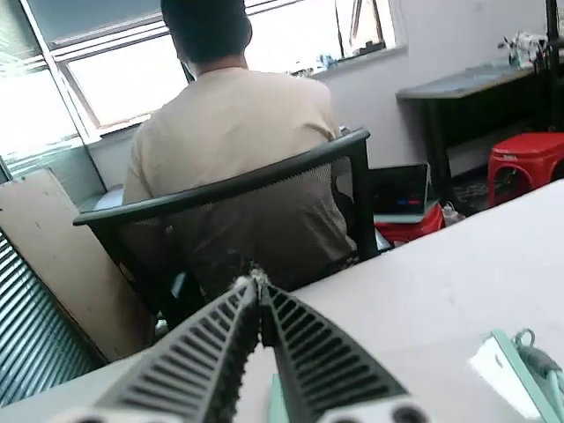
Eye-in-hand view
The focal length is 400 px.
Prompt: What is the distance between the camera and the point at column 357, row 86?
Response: The point at column 357, row 86 has a depth from the camera of 87.7 in.

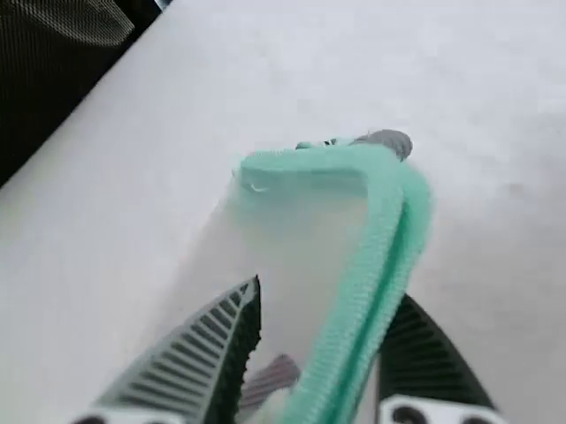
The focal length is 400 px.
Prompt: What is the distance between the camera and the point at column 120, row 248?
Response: The point at column 120, row 248 has a depth from the camera of 10.9 in.

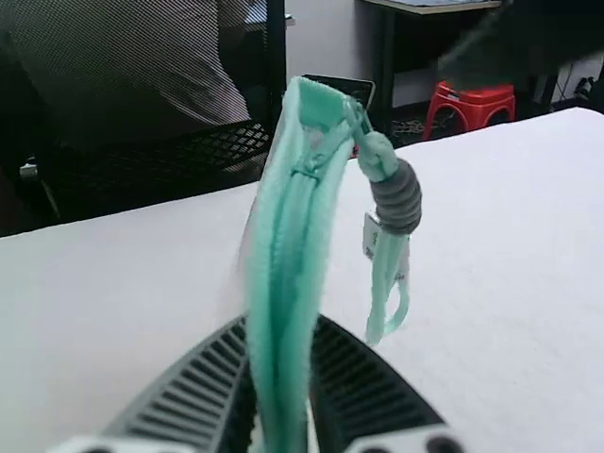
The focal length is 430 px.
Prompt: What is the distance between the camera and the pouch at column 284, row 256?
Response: The pouch at column 284, row 256 has a depth from the camera of 4.1 in.

